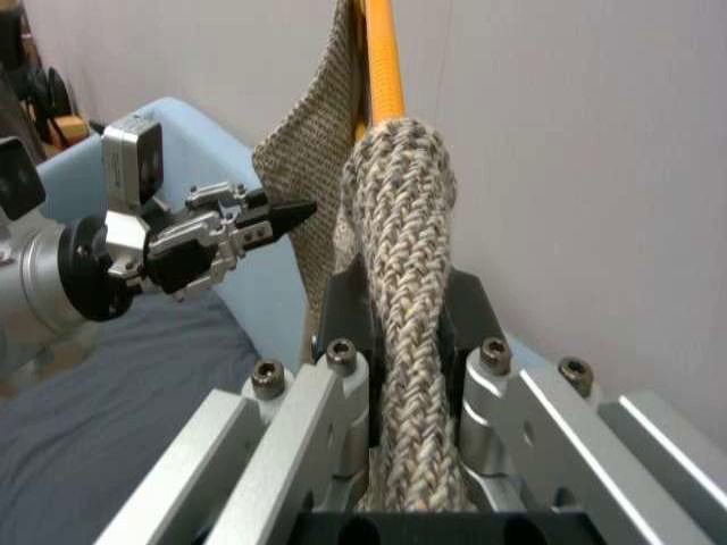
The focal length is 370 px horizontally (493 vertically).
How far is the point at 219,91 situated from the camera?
118.1 centimetres

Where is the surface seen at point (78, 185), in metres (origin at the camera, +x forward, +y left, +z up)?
(1.239, 0.956, 0.225)

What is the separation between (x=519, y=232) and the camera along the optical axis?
618 millimetres

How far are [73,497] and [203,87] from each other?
3.183ft

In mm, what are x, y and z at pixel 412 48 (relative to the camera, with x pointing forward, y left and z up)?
(682, -98, 314)

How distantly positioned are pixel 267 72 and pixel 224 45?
0.22 meters

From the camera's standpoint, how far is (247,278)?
1035mm

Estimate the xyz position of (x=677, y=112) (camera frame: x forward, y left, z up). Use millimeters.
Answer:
(443, -385, 146)

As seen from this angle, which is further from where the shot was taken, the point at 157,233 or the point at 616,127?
the point at 616,127

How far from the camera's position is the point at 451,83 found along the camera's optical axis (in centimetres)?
64.2

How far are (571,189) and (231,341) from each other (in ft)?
2.79

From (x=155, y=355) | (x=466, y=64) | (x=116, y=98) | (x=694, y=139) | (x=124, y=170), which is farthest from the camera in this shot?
(x=116, y=98)

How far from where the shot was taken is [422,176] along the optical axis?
0.12 metres

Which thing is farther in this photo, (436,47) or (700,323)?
(436,47)

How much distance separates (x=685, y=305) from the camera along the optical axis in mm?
477

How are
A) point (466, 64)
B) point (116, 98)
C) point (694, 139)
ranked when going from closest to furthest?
point (694, 139), point (466, 64), point (116, 98)

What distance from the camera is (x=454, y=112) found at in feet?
2.14

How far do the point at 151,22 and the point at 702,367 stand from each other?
1.76 meters

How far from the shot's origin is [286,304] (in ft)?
2.98

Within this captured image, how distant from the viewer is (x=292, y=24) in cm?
87.4

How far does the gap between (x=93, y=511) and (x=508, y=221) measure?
0.84 metres

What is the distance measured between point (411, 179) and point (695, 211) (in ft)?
1.70

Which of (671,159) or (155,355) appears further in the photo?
(155,355)
